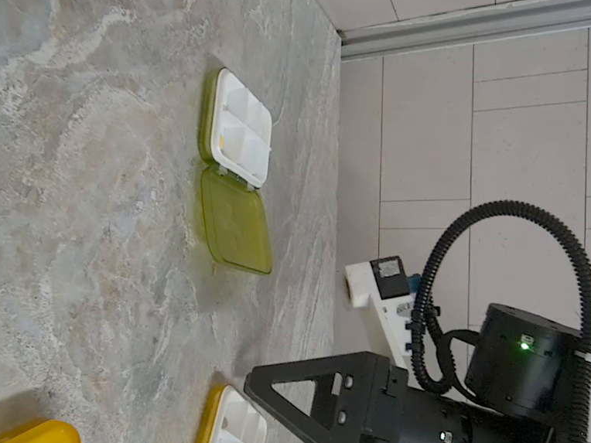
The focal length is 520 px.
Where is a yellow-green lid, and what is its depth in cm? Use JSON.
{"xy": [234, 213], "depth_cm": 41.1}
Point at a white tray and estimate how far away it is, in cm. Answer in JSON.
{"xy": [239, 114], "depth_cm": 39.9}
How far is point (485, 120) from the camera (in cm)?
68.0
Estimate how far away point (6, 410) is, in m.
0.231
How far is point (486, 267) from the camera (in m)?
0.682
